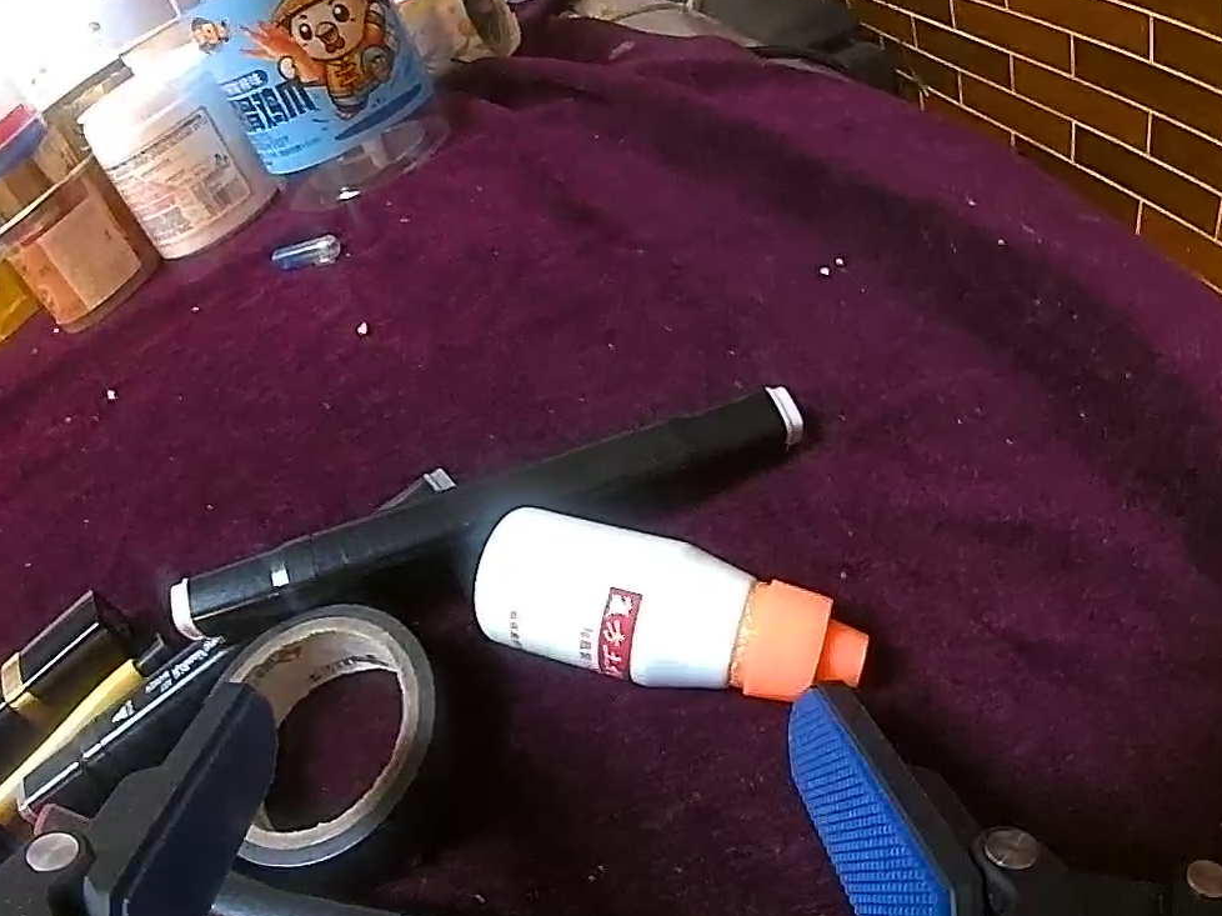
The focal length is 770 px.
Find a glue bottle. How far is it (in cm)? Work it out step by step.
Pixel: (641, 609)
Edges: (480, 562), (862, 669)
Span in pixels = sqrt((862 - 480)**2 + (669 - 562)**2) = 397 px
Real span ~ 7.0 cm
Depth = focal length * real span / span in pixels = 770 * 7.0 / 397 = 13.6 cm
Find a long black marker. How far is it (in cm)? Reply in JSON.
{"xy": [321, 569], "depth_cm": 15.5}
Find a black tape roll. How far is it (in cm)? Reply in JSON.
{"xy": [377, 834], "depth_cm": 12.2}
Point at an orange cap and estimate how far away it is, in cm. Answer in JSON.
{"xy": [787, 647], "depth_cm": 11.8}
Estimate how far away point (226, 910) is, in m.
0.12
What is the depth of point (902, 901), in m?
0.07
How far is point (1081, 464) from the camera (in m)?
0.13
